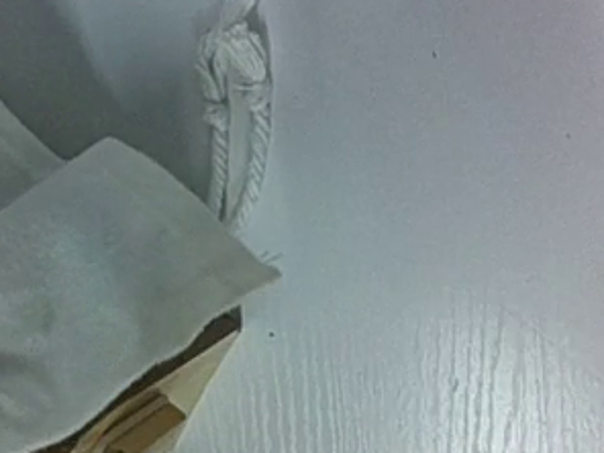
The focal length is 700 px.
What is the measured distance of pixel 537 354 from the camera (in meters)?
0.23

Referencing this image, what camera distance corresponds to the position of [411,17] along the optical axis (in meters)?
0.23

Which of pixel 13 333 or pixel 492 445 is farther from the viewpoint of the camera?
pixel 492 445

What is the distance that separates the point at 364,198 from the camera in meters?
0.24

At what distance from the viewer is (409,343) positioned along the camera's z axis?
23.9cm

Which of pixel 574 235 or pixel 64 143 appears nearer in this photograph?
pixel 574 235

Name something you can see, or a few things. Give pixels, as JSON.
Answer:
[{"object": "white cord", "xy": [239, 117]}]

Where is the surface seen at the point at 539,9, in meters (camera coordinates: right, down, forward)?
(0.080, -0.071, 0.217)

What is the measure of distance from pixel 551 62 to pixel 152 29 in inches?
5.69

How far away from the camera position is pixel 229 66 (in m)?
0.25

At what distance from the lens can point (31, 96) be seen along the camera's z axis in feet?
0.89

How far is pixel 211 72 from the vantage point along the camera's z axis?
24.9 centimetres

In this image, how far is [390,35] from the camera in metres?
0.23

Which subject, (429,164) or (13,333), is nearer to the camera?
(13,333)

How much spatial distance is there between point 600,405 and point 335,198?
11.7 cm

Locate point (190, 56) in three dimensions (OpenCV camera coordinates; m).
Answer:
(-0.040, -0.063, 0.251)

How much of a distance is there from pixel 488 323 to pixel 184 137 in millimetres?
127
